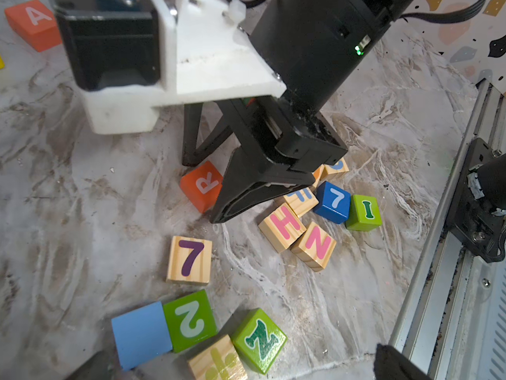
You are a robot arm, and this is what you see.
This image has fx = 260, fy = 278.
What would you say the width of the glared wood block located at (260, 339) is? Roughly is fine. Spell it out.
three centimetres

